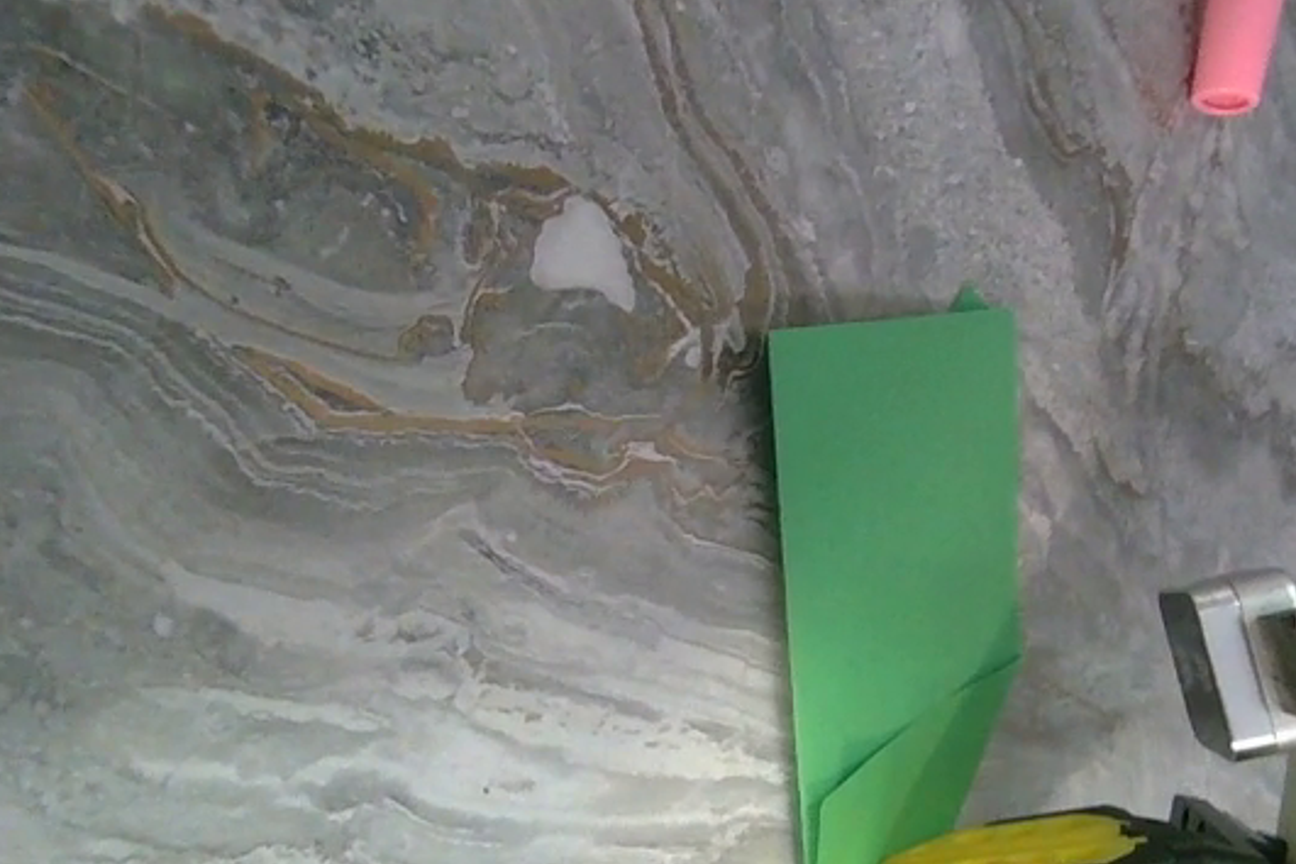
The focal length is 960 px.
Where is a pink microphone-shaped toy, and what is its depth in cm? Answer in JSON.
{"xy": [1238, 81], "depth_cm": 31.6}
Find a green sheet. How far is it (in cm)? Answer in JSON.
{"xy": [896, 411], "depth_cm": 22.9}
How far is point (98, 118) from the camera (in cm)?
12.0
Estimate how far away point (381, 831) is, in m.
0.153
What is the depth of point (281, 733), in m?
0.142
